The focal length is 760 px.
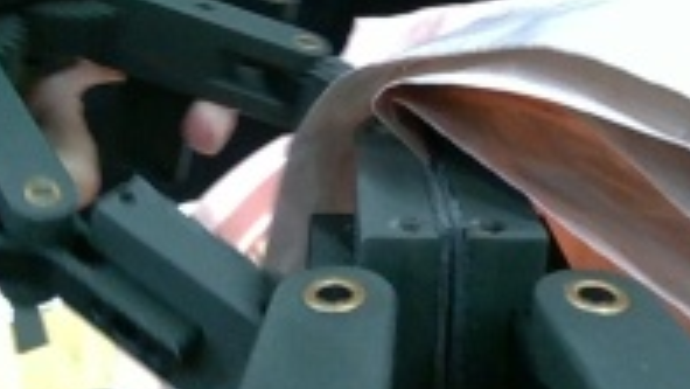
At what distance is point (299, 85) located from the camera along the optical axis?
0.544 ft

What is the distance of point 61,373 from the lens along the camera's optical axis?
0.52m

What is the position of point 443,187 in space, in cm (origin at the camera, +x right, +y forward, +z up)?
(1.1, 8.9, 0.1)

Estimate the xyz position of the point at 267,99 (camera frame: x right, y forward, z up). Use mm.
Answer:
(-17, 167, 21)

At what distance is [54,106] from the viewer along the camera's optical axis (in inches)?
6.47

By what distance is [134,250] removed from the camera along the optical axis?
12.0 centimetres

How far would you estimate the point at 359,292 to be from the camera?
0.07 m

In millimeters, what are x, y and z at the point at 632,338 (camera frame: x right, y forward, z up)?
(24, 66, -12)

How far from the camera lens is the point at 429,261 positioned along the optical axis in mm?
80

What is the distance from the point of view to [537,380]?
0.242ft

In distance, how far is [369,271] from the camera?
0.07 m

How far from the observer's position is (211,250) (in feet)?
0.41
